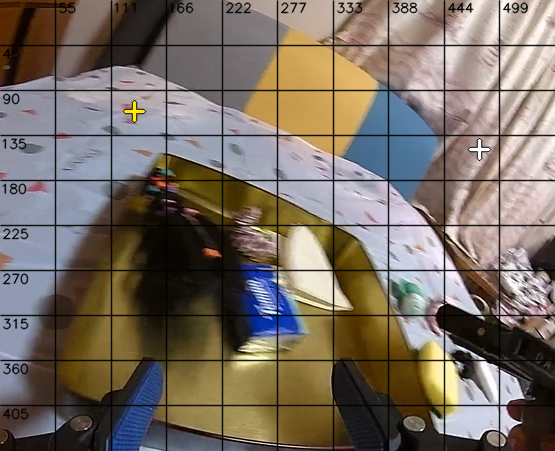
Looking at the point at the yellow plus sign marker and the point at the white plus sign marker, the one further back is the point at the white plus sign marker.
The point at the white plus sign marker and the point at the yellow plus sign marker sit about 1357 millimetres from each other.
